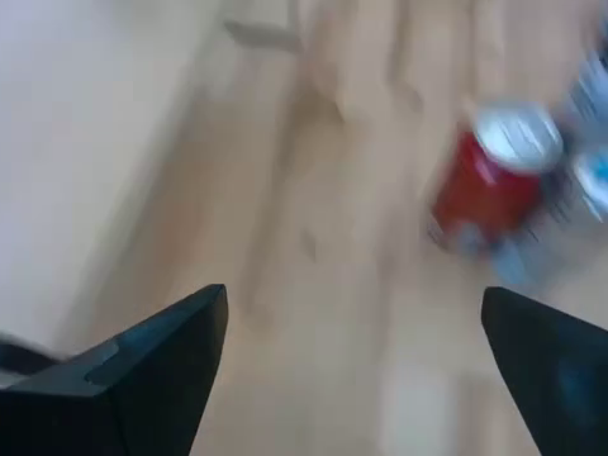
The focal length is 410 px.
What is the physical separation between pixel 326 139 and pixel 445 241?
0.15 m

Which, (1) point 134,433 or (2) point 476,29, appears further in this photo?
(2) point 476,29

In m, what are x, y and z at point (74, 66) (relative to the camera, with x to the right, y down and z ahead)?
(-0.250, -0.176, 0.454)

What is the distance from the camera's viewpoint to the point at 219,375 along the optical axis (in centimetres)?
30.6

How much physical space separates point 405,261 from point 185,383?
28.4 centimetres

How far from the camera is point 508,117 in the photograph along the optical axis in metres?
0.26

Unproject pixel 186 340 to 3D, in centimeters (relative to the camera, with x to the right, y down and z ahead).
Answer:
(-2.3, 2.2, 8.2)

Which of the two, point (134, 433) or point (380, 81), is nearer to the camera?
point (134, 433)

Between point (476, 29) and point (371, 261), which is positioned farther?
point (476, 29)

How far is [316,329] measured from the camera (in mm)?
319

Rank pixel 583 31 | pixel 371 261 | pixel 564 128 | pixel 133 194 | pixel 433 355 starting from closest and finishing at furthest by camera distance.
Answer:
1. pixel 564 128
2. pixel 433 355
3. pixel 371 261
4. pixel 133 194
5. pixel 583 31

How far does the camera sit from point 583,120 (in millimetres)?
256

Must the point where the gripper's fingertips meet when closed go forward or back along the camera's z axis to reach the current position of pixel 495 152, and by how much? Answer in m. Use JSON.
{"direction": "forward", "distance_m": 0.136}

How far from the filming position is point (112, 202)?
1.233 ft

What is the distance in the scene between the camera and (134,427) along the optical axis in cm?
6.4

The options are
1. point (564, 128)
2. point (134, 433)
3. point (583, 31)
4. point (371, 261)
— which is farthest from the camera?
point (583, 31)

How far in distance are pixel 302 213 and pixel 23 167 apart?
26.9cm

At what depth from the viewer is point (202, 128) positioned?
0.41m

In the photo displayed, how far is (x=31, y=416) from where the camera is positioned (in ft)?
0.15

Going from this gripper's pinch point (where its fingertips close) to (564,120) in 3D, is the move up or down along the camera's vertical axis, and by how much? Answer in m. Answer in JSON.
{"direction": "up", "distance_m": 0.093}

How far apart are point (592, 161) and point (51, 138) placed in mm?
455

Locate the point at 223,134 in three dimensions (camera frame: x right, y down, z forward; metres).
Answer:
(-0.079, -0.092, 0.409)

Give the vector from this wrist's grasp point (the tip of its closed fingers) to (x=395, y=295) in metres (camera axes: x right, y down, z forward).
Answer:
(0.060, 0.035, 0.221)

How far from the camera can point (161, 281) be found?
340 mm

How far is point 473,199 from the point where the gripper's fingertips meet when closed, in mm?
203

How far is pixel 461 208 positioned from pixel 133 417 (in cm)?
27.3

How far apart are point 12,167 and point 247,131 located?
0.22m
